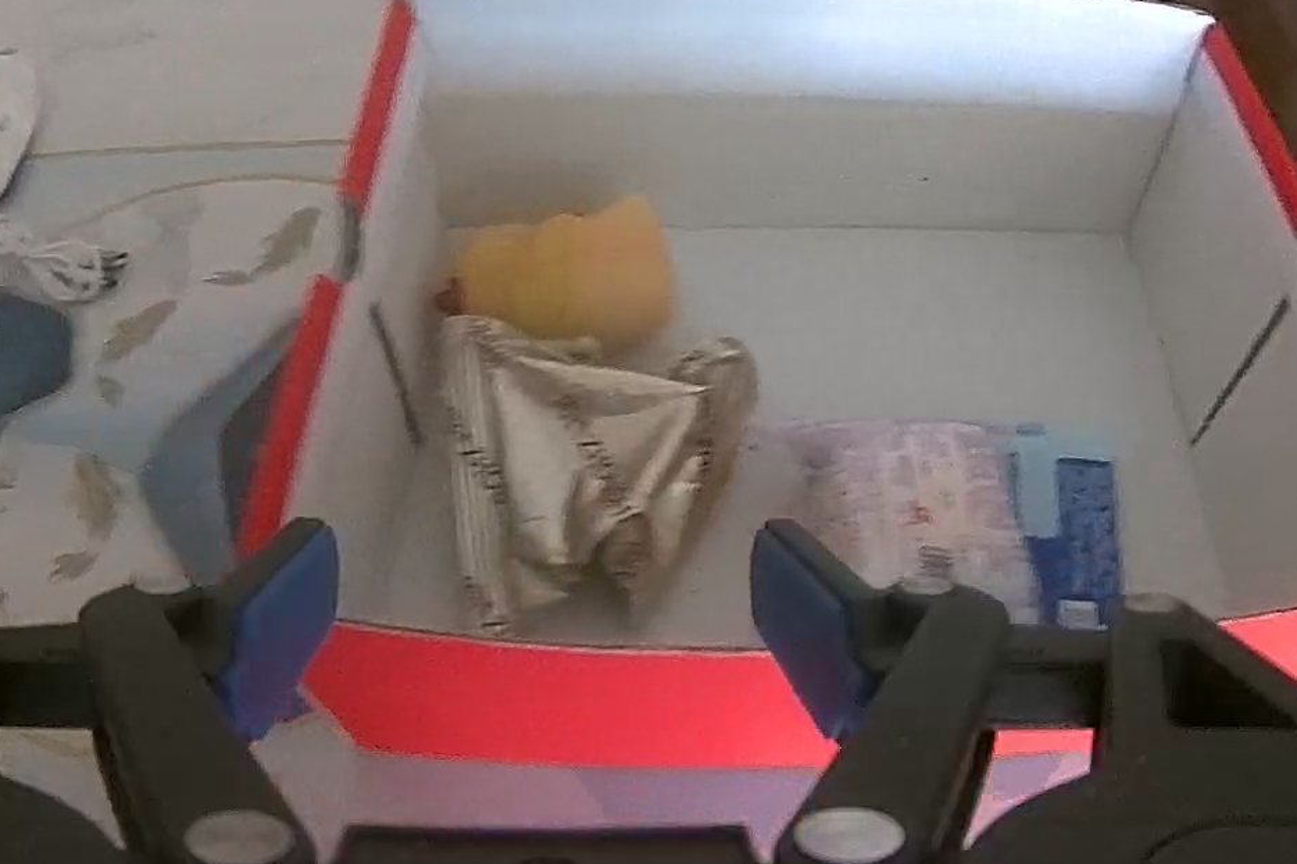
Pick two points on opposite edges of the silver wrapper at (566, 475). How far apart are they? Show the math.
True size ~ 8.0 cm
Opposite edges: (450, 475), (729, 475)
Size in the image = 729 - 450 = 279 px
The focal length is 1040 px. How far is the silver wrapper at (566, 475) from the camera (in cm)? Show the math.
Depth = focal length * true size / size in the image = 1040 * 8.0 / 279 = 29.8 cm
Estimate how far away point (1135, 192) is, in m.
0.35
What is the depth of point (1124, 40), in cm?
30.2
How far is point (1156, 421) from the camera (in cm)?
31.5
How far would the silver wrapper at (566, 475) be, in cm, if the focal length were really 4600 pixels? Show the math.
Depth = focal length * true size / size in the image = 4600 * 8.0 / 279 = 131.9 cm
